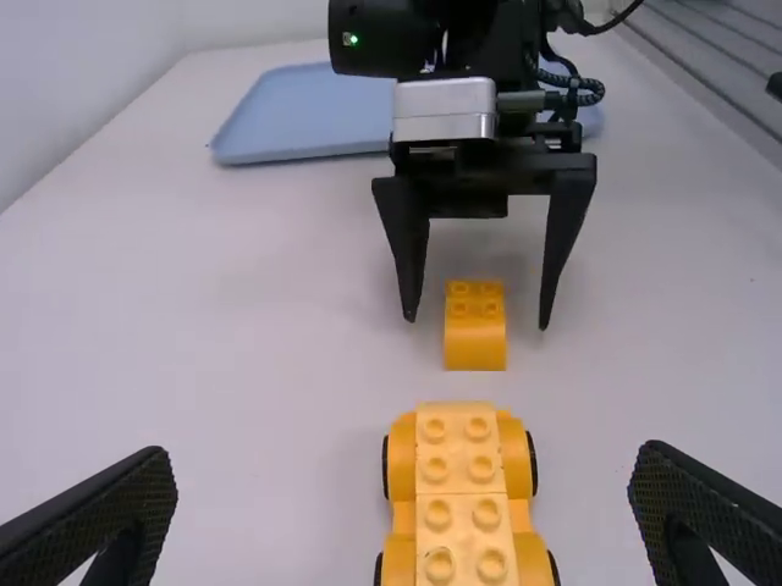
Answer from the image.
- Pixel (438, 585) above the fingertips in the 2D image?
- No.
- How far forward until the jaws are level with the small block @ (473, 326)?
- 14.3 centimetres.
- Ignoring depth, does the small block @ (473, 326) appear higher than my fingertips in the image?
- Yes.
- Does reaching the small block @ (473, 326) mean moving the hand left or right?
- Right.
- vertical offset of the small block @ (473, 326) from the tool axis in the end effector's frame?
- Down by 4.8 centimetres.
